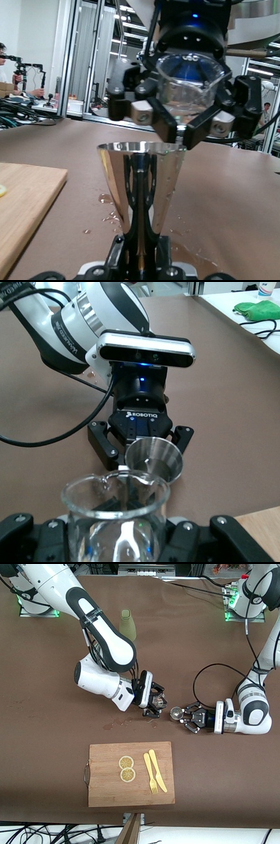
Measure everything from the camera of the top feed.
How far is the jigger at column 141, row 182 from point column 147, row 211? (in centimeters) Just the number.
1.5
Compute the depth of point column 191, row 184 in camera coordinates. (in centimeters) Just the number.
58.7
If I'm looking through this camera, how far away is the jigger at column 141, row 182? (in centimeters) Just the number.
11.7
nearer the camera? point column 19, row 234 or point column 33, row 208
point column 19, row 234
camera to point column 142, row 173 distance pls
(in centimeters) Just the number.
11.6
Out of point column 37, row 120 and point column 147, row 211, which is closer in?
point column 147, row 211
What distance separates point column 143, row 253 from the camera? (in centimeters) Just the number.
12.8
